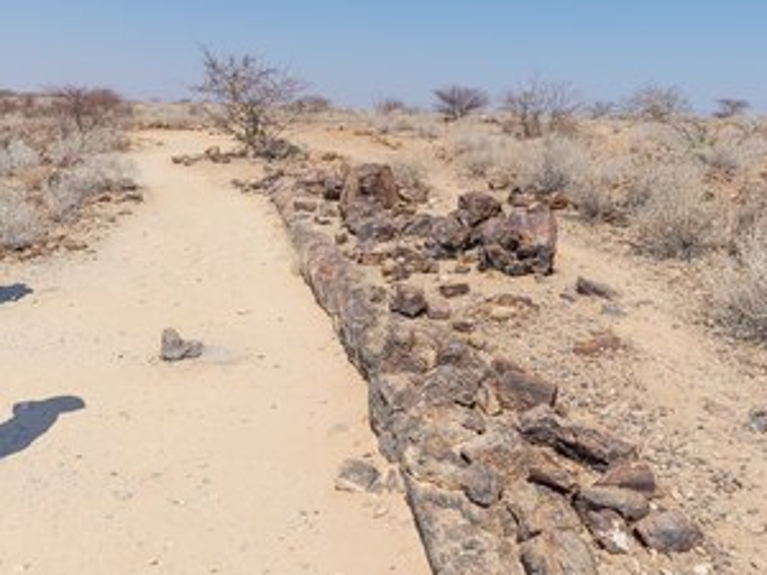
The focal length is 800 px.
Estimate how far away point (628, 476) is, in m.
3.721
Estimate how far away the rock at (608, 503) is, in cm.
355.7
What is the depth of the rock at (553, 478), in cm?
376.4
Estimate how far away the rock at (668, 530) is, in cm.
340.6
